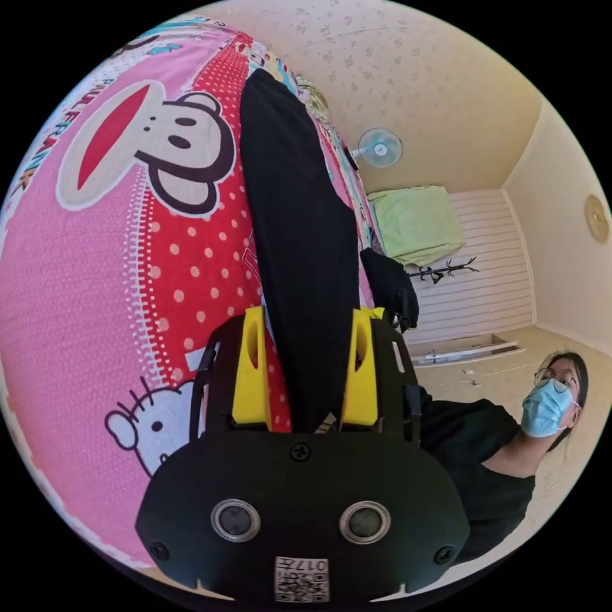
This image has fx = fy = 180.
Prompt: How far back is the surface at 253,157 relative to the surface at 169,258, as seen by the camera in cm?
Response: ~7.6 cm.

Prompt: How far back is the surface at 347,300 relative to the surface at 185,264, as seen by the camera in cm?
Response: ~23.4 cm.

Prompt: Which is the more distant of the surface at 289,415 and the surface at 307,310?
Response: The surface at 307,310.

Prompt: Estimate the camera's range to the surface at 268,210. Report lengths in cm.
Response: ~19.1 cm.

